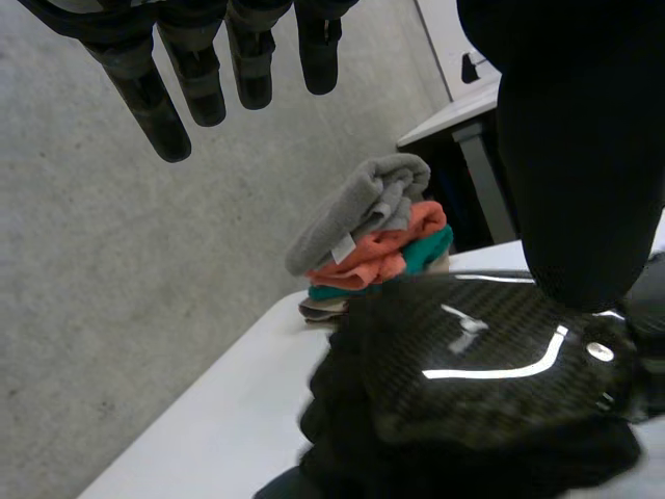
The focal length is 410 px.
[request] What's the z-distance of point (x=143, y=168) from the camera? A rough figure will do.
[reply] The depth is 29in.
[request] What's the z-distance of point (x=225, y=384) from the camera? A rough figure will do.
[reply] The depth is 26in.
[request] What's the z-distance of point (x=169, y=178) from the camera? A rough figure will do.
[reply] The depth is 31in.
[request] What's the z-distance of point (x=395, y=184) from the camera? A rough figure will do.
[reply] The depth is 22in.
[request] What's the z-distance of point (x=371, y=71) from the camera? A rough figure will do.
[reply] The depth is 66in.
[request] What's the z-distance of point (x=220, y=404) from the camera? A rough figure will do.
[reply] The depth is 24in.
